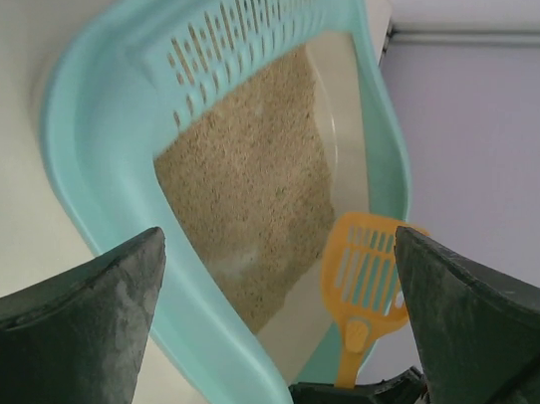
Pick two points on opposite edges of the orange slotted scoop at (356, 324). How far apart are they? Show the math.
True size ≈ 17.1 cm
Edges: (342, 386), (382, 217)
Size in pixels = sqrt((382 - 342)^2 + (386 - 217)^2) = 174 px
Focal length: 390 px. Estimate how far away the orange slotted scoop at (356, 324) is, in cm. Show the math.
Depth = focal length * true size / size in pixels = 390 * 17.1 / 174 = 38.3 cm
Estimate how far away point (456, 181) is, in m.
0.68
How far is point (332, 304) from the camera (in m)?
0.39
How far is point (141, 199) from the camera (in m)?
0.22
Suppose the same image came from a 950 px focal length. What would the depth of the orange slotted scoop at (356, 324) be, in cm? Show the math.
Depth = focal length * true size / size in pixels = 950 * 17.1 / 174 = 93.4 cm
